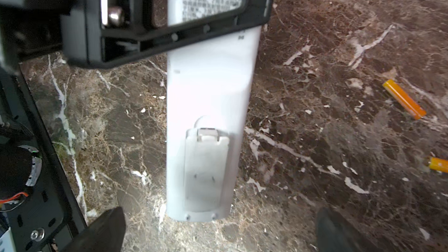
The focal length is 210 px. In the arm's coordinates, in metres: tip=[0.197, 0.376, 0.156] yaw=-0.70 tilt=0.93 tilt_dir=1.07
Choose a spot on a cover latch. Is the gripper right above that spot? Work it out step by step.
Cover latch: at (208, 133)
Spot straight below the gripper: (252, 212)
Offset right in the image: about -0.009 m
Offset up in the image: about 0.041 m
Image right, in the arm's axes = (cos(yaw), sin(yaw)) = (cos(-0.70), sin(-0.70)) = (0.765, -0.644)
Image up, in the arm's axes = (-sin(yaw), cos(yaw)) = (0.644, 0.765)
Move = offset right * image right + offset up * image up = -0.009 * (0.765, -0.644) + 0.041 * (0.644, 0.765) = (0.020, 0.037) m
New position = tip + move = (0.197, 0.376) + (0.020, 0.037) = (0.217, 0.413) m
Length of the move = sqrt(0.020^2 + 0.037^2) = 0.042 m
Lined up (within 0.02 m)? 0.042 >= 0.02, so no
